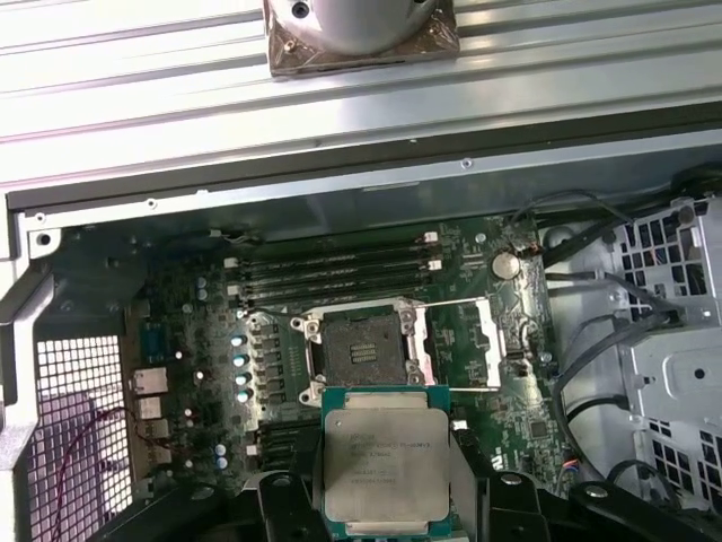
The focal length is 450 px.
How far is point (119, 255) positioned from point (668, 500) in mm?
405

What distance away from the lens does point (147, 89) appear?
0.377 meters

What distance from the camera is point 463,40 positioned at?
375mm

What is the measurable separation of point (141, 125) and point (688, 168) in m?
0.406

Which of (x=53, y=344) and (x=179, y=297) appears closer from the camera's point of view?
(x=53, y=344)

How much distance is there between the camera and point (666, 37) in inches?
14.37

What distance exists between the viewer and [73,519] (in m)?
0.238

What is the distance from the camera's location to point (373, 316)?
0.334 meters

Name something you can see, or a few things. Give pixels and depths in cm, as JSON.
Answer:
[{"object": "motherboard", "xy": [193, 340], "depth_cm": 33.7}, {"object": "cpu cover", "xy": [493, 344], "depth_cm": 33.2}]

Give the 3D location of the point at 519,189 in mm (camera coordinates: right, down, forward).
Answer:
(98, -53, 271)

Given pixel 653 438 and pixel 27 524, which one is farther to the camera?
pixel 653 438

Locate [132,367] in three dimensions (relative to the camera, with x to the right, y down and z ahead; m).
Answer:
(-0.158, 0.064, 0.311)

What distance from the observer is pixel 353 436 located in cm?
15.5

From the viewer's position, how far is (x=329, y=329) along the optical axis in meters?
0.333

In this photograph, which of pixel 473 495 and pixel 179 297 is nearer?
pixel 473 495

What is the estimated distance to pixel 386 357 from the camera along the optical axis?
0.330 metres

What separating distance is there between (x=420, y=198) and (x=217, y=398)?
20.9 cm

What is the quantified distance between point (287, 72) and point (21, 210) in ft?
0.790
